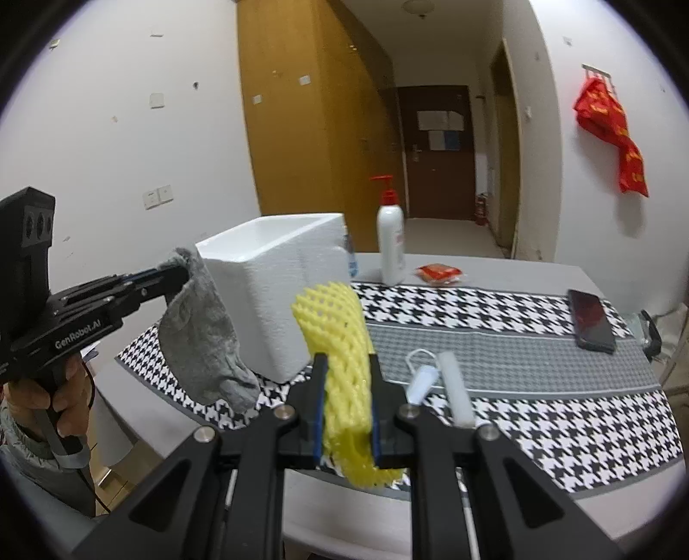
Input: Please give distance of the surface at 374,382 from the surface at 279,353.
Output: 20.7 cm
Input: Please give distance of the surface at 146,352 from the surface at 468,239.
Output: 316.5 cm
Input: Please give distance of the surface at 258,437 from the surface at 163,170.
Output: 143.5 cm
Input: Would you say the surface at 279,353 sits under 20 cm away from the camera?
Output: nope
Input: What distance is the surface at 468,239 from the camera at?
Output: 284.8 cm
